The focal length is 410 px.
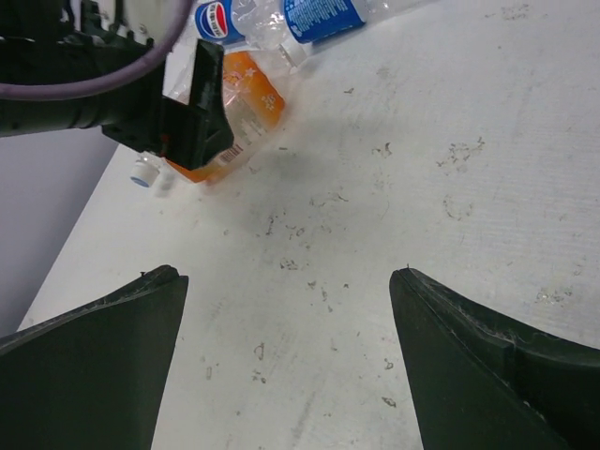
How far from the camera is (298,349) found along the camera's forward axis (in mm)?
328

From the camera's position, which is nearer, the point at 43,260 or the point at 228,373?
the point at 228,373

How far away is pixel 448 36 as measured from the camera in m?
0.379

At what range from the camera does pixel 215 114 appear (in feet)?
1.130

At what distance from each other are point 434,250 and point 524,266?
0.060 meters

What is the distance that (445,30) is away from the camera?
1.259 ft

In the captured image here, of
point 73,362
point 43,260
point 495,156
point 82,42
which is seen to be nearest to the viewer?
point 73,362

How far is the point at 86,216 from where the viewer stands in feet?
2.132

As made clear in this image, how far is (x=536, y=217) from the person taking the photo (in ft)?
0.881

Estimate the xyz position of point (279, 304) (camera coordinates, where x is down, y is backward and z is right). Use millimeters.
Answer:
(69, -357, -18)

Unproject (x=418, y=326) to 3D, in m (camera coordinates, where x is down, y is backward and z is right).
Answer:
(0.030, -0.120, 0.035)

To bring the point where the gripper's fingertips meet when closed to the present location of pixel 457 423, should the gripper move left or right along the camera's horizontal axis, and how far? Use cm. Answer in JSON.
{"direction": "right", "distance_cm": 4.1}

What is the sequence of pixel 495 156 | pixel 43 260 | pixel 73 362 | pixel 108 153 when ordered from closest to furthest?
1. pixel 73 362
2. pixel 495 156
3. pixel 43 260
4. pixel 108 153

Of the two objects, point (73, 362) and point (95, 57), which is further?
point (95, 57)

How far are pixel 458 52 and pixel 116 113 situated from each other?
29.4 cm

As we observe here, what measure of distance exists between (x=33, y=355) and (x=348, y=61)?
1.436 feet

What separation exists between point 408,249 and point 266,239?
14.6 cm

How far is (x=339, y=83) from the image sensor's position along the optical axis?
0.437 m

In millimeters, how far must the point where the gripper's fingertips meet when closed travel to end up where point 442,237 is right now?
186

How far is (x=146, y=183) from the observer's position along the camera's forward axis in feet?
1.706

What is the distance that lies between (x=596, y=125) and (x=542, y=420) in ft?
0.926

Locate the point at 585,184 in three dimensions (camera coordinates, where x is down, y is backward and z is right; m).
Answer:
(-0.026, -0.261, 0.183)

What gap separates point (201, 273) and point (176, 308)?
297mm

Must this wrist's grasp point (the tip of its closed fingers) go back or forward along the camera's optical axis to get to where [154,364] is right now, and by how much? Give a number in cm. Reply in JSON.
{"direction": "back", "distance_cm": 3.0}

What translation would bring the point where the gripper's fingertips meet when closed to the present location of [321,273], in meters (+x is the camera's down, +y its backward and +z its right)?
(0.023, -0.198, 0.023)

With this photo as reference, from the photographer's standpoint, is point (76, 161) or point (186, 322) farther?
point (76, 161)

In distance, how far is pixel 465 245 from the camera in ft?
0.942
